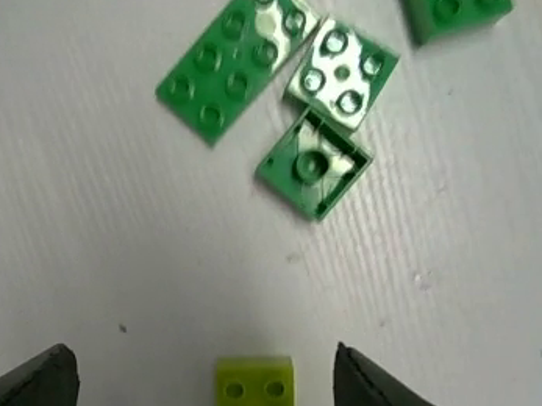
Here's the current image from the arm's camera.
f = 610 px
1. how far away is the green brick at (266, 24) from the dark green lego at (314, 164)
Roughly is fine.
Close to 58 millimetres.
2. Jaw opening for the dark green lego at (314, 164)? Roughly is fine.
32 millimetres or so.
